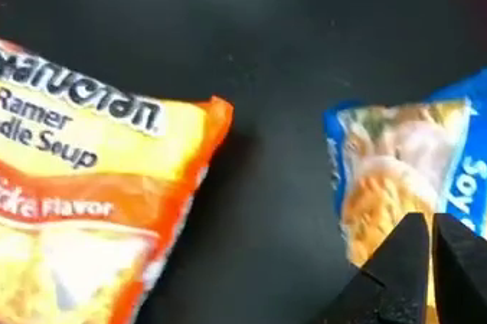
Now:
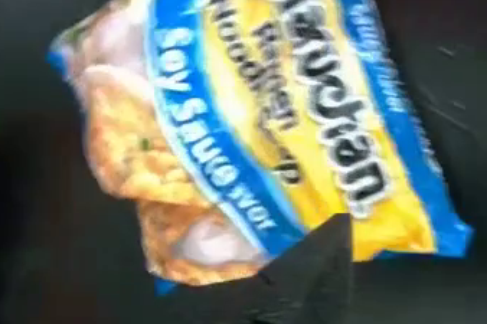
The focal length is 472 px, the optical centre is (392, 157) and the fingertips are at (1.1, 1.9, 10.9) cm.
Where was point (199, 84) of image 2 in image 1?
[478, 211]
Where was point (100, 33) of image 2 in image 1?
[405, 134]
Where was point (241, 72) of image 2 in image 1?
out of view
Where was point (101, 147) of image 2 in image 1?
[366, 225]
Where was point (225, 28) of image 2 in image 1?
out of view
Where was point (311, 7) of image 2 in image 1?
out of view
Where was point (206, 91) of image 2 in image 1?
[481, 218]
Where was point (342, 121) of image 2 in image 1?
out of view
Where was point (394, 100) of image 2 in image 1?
out of view
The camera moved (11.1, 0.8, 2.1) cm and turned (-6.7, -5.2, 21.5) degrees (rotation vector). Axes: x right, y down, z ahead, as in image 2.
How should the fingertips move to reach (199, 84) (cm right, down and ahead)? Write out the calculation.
Same point in image 1: (478, 211)
Lens distortion: small
Without the rotation = (478, 211) rotated by (6.7, 5.2, -21.5) degrees = (526, 113)
Shift in x = 526 - 199 = 327 px
Pixels from centre = 526 - 392 = 134 px
Depth = (focal length * move right - pixels from centre * move ahead) / shift = (472 * 11.1 - 134 * 2.1) / 327 = (5239.2 - 281.4) / 327 = 4957.8 / 327 = 15.2 cm
Right of the camera = (x - centre x) * depth / focal length = (199 - 392) * 15.2 / 472 = -6.2 cm
Down from the camera = (y - centre y) * depth / focal length = (84 - 157) * 15.2 / 472 = -2.4 cm
From the fingertips = (right, down, depth) - fingertips = (-6.2, -2.4, 15.2) - (1.1, 1.9, 10.9) = (-7.3, -4.3, 4.3) cm
Between the fingers? no
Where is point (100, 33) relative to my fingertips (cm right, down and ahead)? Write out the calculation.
Same point in image 1: (405, 134)
Lens distortion: small
Without the rotation = (405, 134) rotated by (6.7, 5.2, -21.5) degrees = (428, 68)
Shift in x = 428 - 100 = 328 px
Pixels from centre = 428 - 392 = 36 px
Depth = (focal length * move right - pixels from centre * move ahead) / shift = (472 * 11.1 - 36 * 2.1) / 328 = (5239.2 - 75.6) / 328 = 5163.6 / 328 = 15.7 cm
Right of the camera ≈ -9.9 cm
Down from the camera ≈ -4.2 cm
From the fingertips = (right, down, depth) - fingertips = (-9.9, -4.2, 15.7) - (1.1, 1.9, 10.9) = (-11.0, -6.1, 4.8) cm
Between the fingers? no
